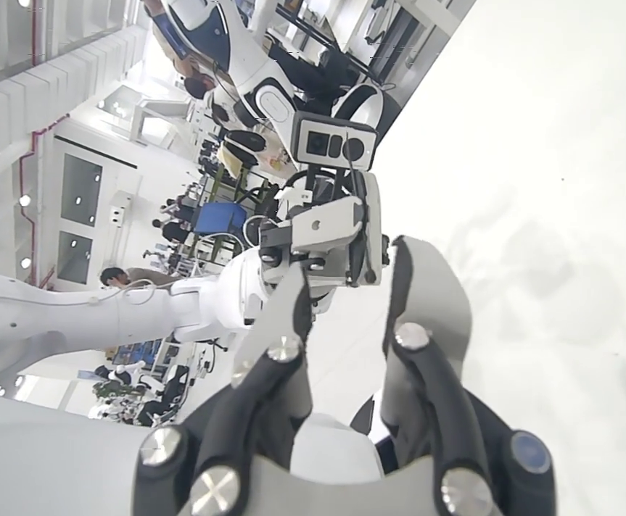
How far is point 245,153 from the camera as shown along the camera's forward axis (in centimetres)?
291.9

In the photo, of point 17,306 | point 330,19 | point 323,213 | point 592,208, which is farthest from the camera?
point 330,19

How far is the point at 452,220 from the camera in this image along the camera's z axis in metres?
0.34

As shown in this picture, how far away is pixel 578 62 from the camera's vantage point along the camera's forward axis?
26.2 centimetres

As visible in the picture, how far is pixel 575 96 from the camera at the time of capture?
0.26 m

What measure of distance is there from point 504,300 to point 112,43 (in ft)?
20.70

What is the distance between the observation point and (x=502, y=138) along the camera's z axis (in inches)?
12.35

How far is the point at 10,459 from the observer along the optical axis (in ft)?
1.01

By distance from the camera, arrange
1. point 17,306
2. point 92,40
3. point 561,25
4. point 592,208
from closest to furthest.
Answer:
point 592,208
point 561,25
point 17,306
point 92,40

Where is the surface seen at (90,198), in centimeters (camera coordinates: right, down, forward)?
(-328.9, -87.9, 536.3)

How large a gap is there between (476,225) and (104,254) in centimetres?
643.2

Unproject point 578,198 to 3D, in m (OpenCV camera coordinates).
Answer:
(0.204, -0.045, 0.227)

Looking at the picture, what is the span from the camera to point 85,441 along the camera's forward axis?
1.170 feet

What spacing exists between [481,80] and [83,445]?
591mm

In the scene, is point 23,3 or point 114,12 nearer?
point 23,3

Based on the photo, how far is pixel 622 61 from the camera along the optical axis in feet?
0.75

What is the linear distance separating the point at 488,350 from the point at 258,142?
2.82 m

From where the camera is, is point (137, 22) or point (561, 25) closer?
point (561, 25)

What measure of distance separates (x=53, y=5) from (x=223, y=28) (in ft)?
14.17

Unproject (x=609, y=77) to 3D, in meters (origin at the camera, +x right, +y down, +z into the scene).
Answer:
(0.233, -0.141, 0.233)

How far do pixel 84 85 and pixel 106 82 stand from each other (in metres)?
0.40

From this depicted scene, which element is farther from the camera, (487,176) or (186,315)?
(186,315)

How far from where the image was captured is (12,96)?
3917 mm
